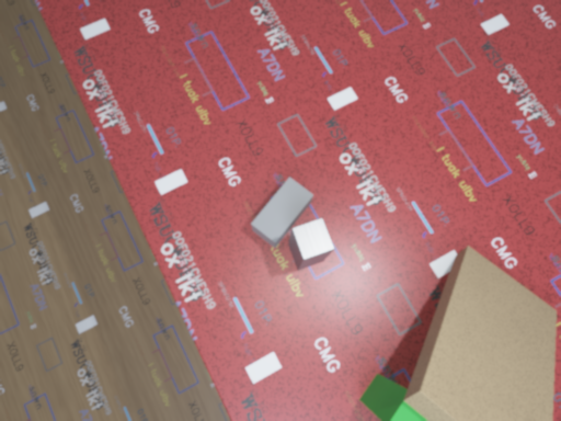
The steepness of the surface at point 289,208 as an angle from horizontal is 0 degrees.
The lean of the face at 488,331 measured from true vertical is 55 degrees.
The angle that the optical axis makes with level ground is 76 degrees.
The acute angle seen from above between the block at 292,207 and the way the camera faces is 34 degrees.
